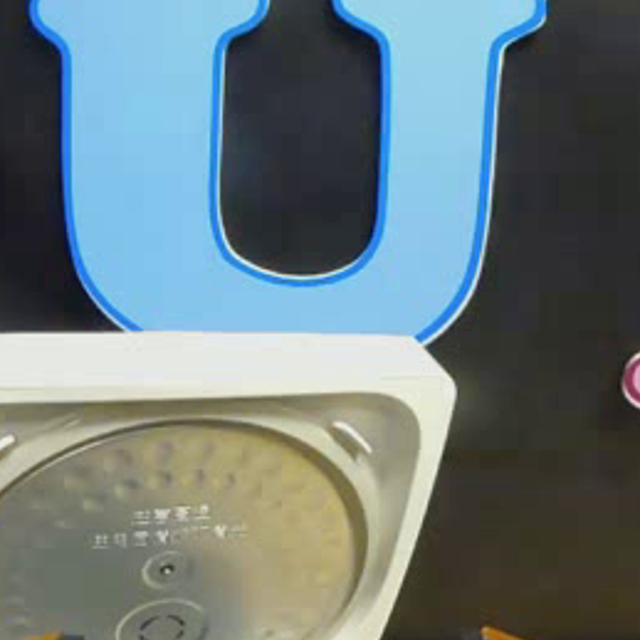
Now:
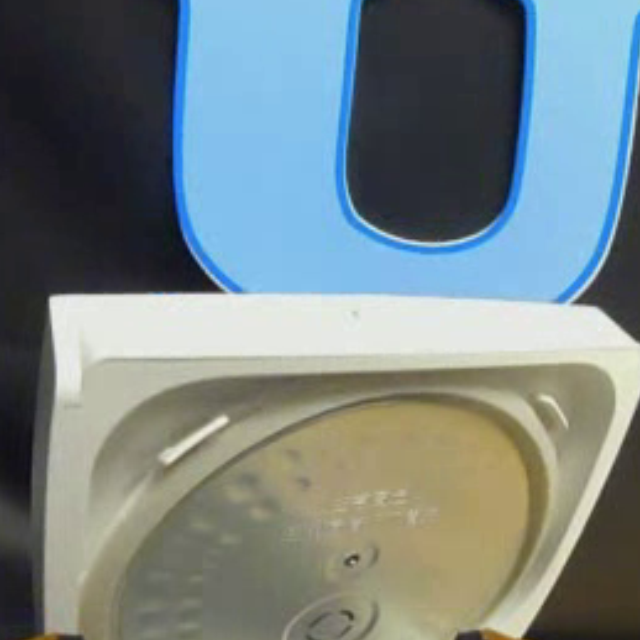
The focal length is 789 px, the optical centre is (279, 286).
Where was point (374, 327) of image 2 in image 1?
[144, 363]
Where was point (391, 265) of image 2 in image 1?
[267, 298]
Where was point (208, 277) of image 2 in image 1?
[103, 314]
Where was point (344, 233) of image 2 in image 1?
[222, 269]
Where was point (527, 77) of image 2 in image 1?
[385, 113]
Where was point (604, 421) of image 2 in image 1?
[413, 445]
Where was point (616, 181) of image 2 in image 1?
[481, 209]
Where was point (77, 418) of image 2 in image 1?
out of view
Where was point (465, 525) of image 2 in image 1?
[282, 540]
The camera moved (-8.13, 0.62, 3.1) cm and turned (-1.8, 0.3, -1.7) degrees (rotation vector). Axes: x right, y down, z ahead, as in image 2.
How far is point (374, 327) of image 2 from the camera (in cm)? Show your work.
In image 1: (144, 363)
Lens distortion: too large to triangulate
Depth by eye ≈ 25.0 cm
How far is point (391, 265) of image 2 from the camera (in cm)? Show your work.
In image 1: (267, 298)
Lens distortion: small
Corrected for the turn = (267, 298) rotated by (1.8, -0.3, 1.7) degrees = (263, 273)
Parallax in x = 263 - 391 = -128 px
Pixels from centre = 263 - 279 = -16 px
Depth = (focal length * move right - pixels from centre * move ahead) / parallax = (789 * (-8.13) - (-16) * 3.1) / (-128) = (-6414.57 - (-49.6)) / (-128) = -6364.97 / (-128) = 49.7 cm
